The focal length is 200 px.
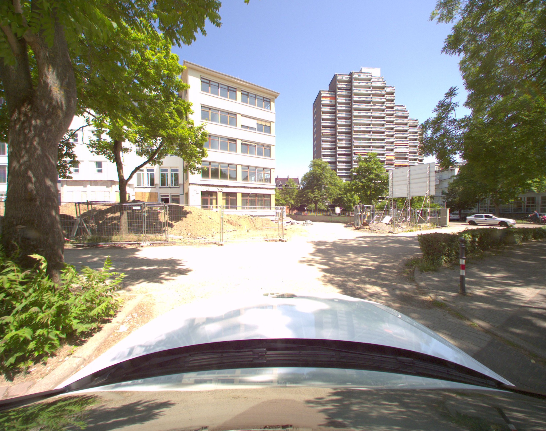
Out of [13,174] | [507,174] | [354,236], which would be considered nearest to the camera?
[13,174]

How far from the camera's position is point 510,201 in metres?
33.5

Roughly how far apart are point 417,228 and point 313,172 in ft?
83.8

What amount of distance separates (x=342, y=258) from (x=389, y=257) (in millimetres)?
1775

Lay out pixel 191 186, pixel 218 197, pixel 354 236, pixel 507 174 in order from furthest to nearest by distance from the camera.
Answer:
pixel 218 197
pixel 191 186
pixel 354 236
pixel 507 174

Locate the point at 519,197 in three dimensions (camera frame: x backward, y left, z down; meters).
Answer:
(-32.33, -38.34, -2.61)

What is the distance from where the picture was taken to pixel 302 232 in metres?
17.1

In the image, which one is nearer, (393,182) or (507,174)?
(507,174)

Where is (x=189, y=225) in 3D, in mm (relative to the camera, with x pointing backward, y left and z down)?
(-14516, 6216, 768)

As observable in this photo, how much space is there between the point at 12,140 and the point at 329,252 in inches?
324

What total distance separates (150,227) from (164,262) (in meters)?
7.79

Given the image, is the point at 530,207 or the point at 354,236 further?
the point at 530,207

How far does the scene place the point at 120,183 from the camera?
10384mm

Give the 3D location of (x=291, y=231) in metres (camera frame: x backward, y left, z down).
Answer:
(-17.70, -1.30, 1.50)

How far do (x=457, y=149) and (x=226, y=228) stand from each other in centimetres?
1535

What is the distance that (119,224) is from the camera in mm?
10234

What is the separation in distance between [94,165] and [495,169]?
134ft

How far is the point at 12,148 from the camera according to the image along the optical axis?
260 cm

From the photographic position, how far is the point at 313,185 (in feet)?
140

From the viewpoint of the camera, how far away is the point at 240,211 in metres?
30.9

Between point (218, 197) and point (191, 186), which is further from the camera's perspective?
point (218, 197)

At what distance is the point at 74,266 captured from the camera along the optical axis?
7.55 ft

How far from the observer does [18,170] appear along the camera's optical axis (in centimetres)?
260
